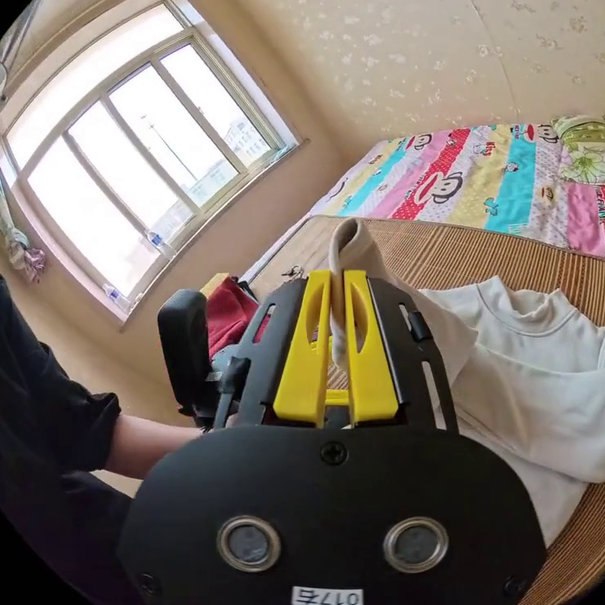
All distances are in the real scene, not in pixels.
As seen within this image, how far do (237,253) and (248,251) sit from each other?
82mm

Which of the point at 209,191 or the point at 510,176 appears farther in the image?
the point at 209,191

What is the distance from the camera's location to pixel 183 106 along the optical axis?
1.266m

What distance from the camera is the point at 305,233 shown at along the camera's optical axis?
1136 mm

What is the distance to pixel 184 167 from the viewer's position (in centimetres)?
149.2

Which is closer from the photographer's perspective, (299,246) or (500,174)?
(500,174)

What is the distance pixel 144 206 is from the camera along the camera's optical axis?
145.7 centimetres

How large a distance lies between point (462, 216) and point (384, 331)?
0.707 m

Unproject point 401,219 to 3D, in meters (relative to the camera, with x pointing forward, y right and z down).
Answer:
(0.733, 0.352, -0.298)

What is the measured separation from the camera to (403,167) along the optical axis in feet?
3.101

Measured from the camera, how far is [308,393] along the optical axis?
0.068m

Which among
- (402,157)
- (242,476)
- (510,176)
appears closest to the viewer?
(242,476)

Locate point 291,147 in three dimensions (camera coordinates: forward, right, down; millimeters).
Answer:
(1573, -128, -1230)

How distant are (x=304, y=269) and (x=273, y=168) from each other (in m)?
1.088

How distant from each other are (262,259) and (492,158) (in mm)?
1227

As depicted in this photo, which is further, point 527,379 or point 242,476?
point 527,379

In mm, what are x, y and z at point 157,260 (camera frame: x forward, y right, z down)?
(1555, -1119, -287)

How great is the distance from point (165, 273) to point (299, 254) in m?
1.085

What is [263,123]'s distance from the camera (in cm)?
149.8

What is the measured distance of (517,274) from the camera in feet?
1.175

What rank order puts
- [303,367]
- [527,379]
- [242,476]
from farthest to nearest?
[527,379] → [303,367] → [242,476]

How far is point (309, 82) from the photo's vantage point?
4.014 feet

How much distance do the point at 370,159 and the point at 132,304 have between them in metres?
2.010
